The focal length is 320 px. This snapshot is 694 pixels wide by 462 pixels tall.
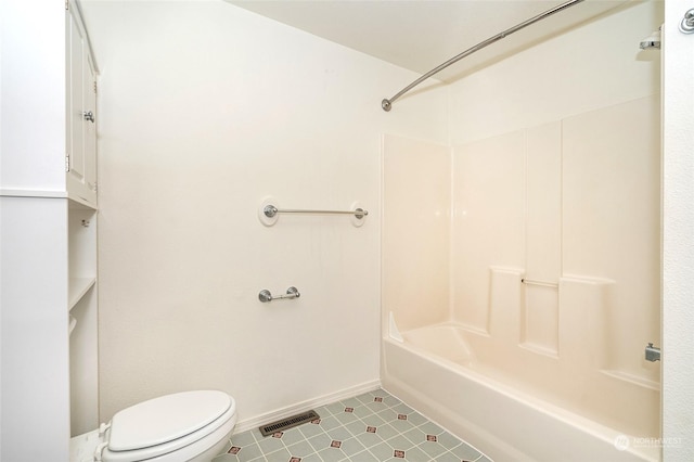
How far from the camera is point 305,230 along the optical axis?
78.5 inches

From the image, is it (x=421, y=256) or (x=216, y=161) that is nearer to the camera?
(x=216, y=161)

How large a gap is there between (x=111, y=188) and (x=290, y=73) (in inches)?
45.2

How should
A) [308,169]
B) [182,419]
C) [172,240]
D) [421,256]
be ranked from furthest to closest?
[421,256], [308,169], [172,240], [182,419]

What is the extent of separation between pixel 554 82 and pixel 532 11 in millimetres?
455

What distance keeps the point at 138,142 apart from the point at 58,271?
0.86 m

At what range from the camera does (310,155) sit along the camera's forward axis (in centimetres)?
201

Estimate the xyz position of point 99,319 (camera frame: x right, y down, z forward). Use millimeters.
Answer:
(-1128, 402, 1470)

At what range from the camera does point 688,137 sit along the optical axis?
1.00m

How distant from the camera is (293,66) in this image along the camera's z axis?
1947 millimetres

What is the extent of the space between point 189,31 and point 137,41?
0.83 feet

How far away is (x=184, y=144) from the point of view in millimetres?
1636

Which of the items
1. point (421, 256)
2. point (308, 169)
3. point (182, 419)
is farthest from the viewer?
point (421, 256)

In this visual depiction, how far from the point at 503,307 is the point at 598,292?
1.90ft

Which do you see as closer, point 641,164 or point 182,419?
point 182,419

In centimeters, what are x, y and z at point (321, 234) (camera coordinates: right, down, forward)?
(-16, 2, 206)

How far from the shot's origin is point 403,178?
2.39m

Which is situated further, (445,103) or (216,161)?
(445,103)

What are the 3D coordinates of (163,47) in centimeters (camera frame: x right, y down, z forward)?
(-90, -90, 158)

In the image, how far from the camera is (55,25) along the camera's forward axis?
35.4 inches

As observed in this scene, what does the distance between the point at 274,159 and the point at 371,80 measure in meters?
0.95

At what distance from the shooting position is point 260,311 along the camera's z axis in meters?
1.84

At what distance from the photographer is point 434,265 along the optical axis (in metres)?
2.56
